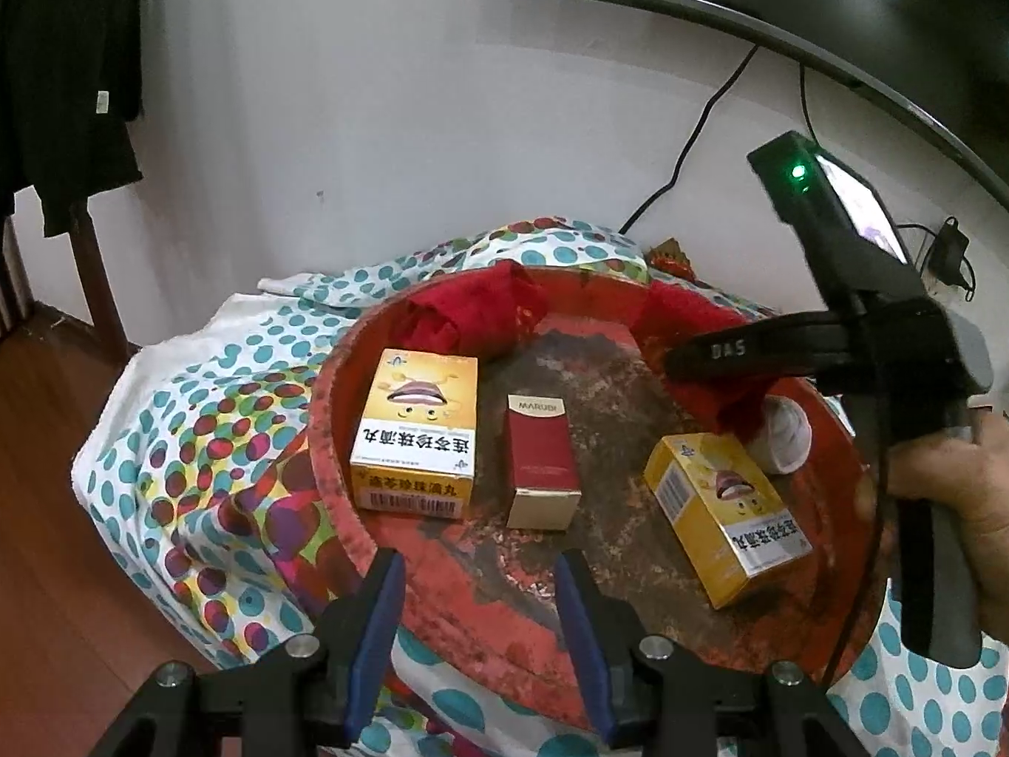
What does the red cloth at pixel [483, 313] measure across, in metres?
It measures about 0.048m.
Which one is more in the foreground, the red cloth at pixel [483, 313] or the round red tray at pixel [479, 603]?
Should be the round red tray.
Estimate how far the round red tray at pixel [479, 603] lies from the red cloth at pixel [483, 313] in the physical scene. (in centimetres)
About 15.4cm apart.
